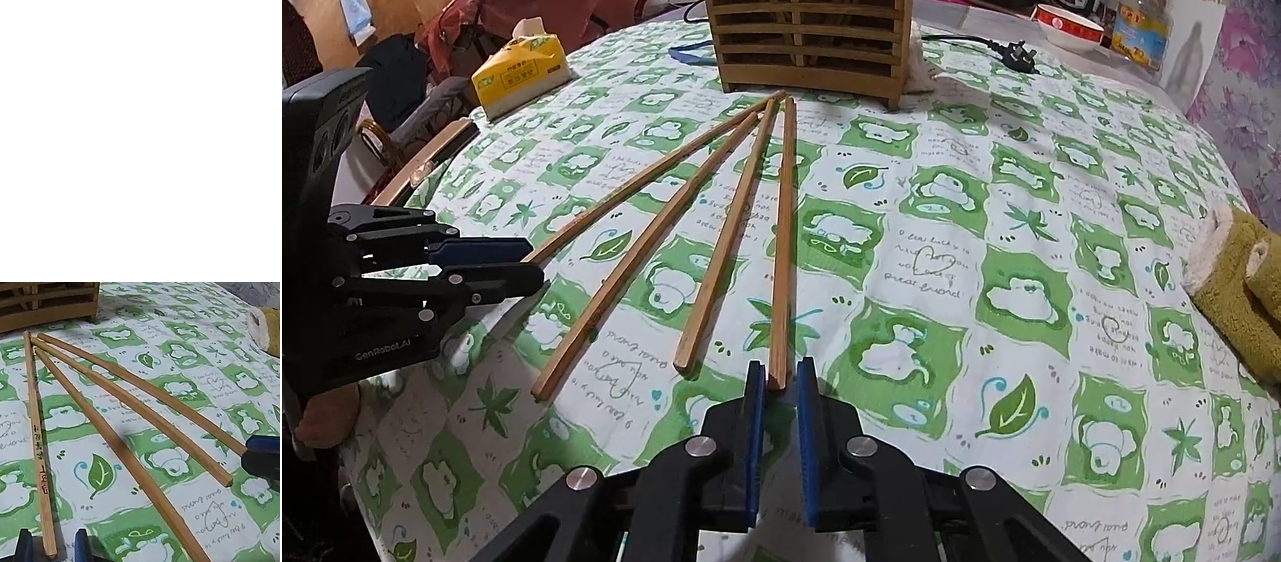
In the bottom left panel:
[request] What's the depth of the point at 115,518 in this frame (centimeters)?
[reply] 13.1 cm
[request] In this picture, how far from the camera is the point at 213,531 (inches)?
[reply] 5.5 in
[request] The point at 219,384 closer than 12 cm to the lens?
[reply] no
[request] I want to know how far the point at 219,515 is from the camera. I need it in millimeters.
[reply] 150 mm
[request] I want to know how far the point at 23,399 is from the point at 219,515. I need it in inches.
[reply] 5.7 in
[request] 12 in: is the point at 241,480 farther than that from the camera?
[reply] no
